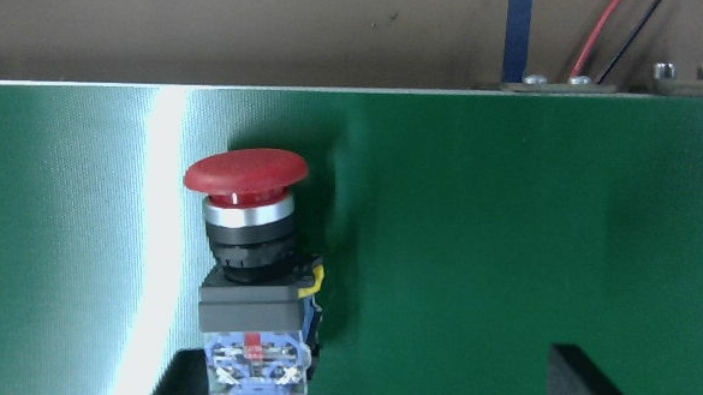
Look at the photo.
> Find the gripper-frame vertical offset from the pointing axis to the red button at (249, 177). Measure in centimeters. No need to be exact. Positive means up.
5
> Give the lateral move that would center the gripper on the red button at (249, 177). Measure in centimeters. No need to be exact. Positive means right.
-4
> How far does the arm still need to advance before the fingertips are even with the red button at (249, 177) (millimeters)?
16
